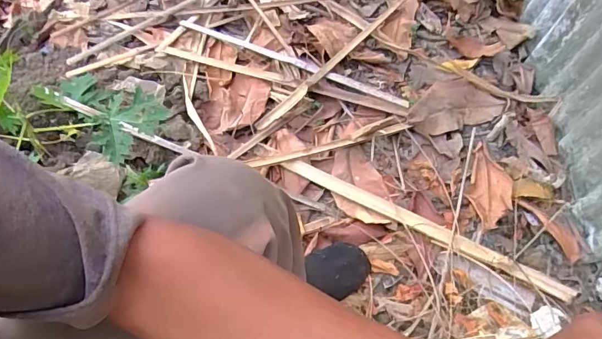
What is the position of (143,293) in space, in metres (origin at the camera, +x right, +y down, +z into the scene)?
(-0.096, 0.075, 0.258)

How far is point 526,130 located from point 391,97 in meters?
0.299

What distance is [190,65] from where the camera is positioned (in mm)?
1011

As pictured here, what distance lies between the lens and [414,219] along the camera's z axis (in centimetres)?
82.3

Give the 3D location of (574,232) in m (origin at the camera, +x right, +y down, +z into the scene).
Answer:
(0.489, 0.113, 0.835)

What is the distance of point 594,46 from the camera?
88.4 centimetres

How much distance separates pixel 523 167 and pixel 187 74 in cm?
73.6

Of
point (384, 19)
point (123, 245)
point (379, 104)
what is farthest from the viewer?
point (384, 19)

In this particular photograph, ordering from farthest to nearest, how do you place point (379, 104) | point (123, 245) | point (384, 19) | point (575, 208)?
point (384, 19), point (379, 104), point (575, 208), point (123, 245)

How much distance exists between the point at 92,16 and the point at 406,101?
817 millimetres

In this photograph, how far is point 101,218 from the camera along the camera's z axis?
9.86 inches

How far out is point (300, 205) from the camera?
84.0cm

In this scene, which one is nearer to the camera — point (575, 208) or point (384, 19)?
point (575, 208)

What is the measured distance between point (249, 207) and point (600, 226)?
2.459ft

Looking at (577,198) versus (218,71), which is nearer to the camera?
(577,198)

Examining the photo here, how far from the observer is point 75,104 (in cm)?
82.8

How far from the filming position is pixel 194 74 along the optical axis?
994mm

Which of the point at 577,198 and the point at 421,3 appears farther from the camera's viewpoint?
the point at 421,3

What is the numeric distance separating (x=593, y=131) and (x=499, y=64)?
29.9 cm

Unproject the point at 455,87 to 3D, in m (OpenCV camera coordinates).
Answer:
(0.352, -0.189, 1.026)

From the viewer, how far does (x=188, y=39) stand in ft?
3.456

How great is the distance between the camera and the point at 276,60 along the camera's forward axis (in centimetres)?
104.1

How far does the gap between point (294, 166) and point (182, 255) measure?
620 mm
